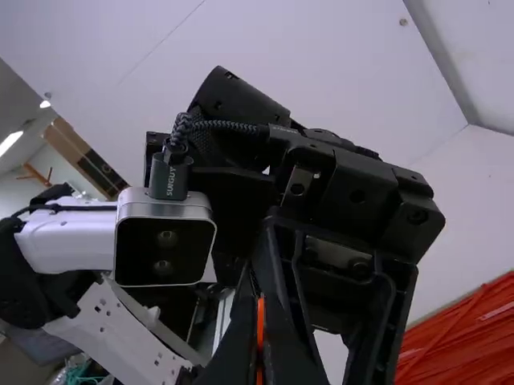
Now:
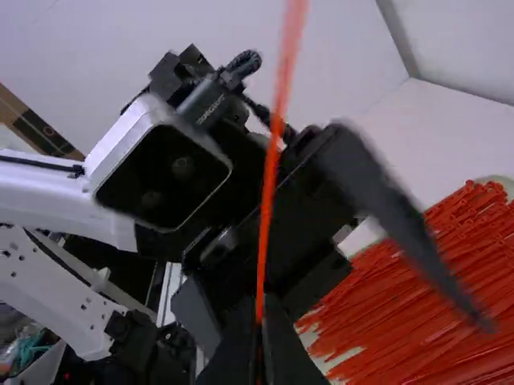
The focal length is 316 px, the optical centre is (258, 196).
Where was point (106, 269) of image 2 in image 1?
[156, 308]
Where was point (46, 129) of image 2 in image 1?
[104, 167]
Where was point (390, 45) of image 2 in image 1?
[447, 93]
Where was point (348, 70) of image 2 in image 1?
[403, 118]
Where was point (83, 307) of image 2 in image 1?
[156, 363]
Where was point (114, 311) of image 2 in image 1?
[182, 367]
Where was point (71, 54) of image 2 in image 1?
[141, 112]
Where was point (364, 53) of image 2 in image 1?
[419, 102]
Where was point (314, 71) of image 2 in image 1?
[368, 121]
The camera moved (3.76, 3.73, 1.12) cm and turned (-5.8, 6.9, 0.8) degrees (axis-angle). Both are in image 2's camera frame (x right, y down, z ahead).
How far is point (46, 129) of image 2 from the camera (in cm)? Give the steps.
In image 1: (104, 167)
Lens distortion: small
Corrected for the turn = (104, 167) rotated by (5.8, -6.9, -0.8) degrees = (50, 134)
Shift in y = 134 - 129 = 5 px, too small to triangulate
Depth by eye ≈ 247.2 cm
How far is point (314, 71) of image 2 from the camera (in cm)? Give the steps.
In image 1: (368, 121)
Lens distortion: small
Corrected for the turn = (368, 121) rotated by (5.8, -6.9, -0.8) degrees = (328, 88)
Shift in y = 88 - 71 = 17 px
Pixels from centre = 88 - 196 = -108 px
Depth = (focal length · move down - pixels from centre · move ahead) / shift = (316 · 3.73 - (-108) · 1.12) / 17 = (1178.68 - (-120.96)) / 17 = 1299.64 / 17 = 76.4 cm
